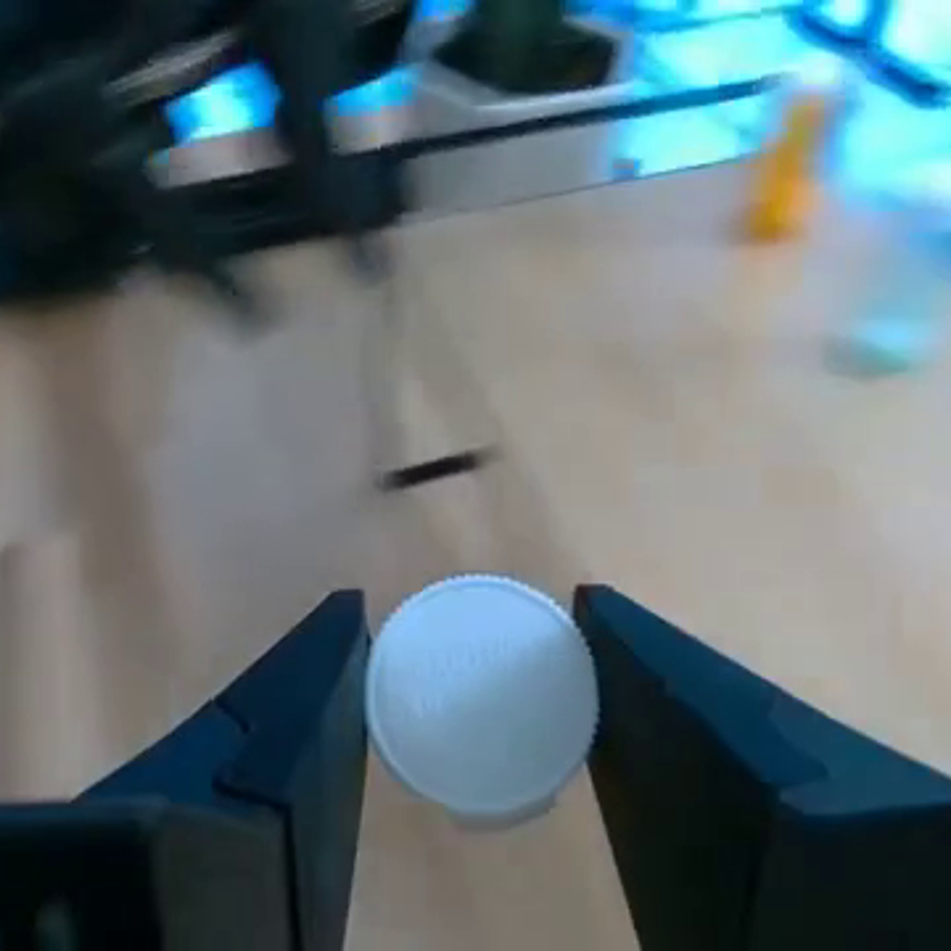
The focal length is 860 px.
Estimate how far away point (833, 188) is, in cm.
34.0
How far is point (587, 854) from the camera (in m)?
0.314
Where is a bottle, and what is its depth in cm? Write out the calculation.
Position in the image: (479, 693)
Edges: (482, 574), (482, 825)
Size in pixels = 825 − 574 = 251 px
Real size ≈ 2.8 cm
Distance from the camera = focal length × real size ÷ size in pixels = 860 × 2.8 ÷ 251 = 9.6 cm
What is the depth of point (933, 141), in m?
2.354
